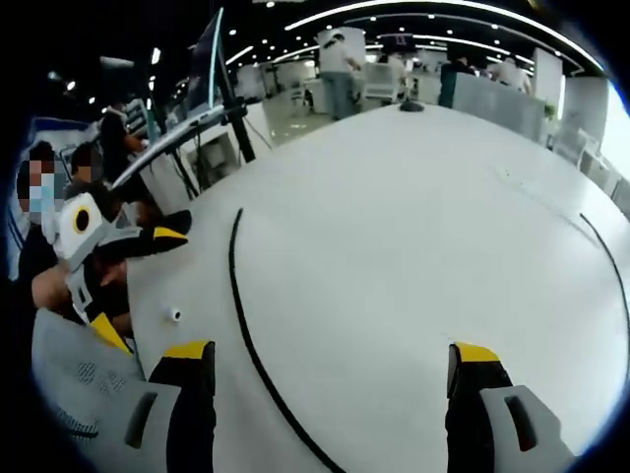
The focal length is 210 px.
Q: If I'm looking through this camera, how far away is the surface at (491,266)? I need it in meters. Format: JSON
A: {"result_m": 0.17}
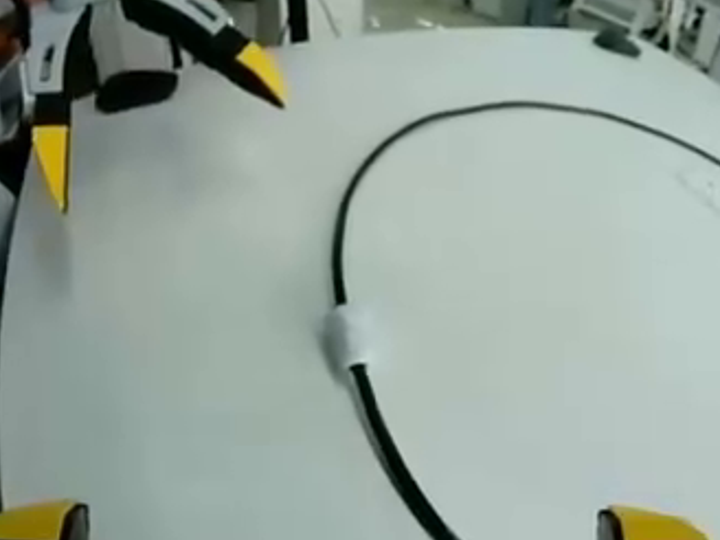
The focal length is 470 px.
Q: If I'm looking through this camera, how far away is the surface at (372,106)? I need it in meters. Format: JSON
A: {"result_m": 0.45}
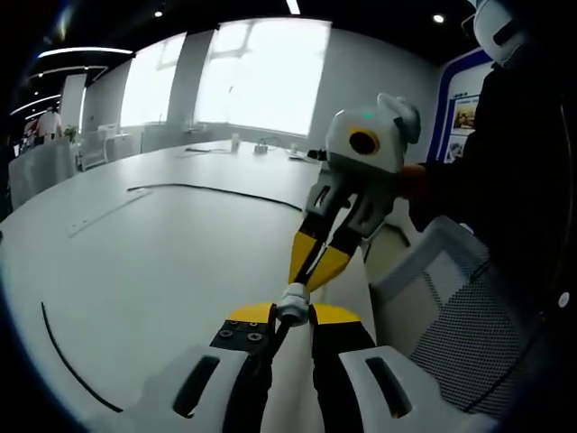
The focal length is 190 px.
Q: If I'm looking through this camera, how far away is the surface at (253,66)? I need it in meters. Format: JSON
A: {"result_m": 2.03}
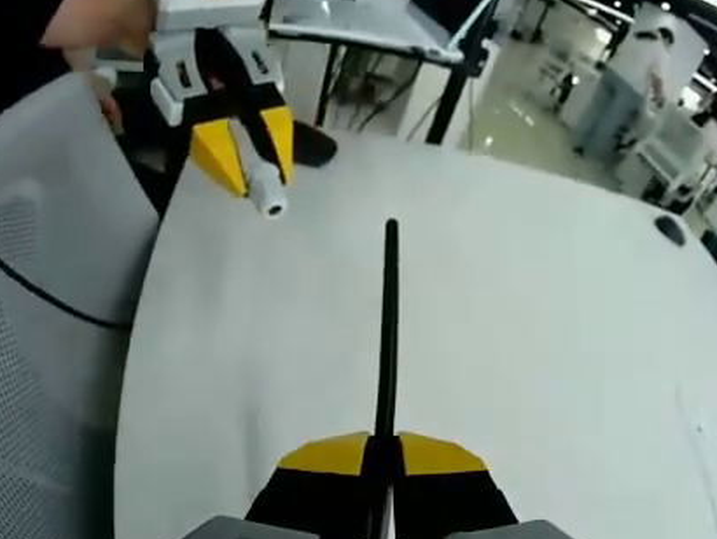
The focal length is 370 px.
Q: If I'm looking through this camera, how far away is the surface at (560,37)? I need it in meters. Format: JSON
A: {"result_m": 3.94}
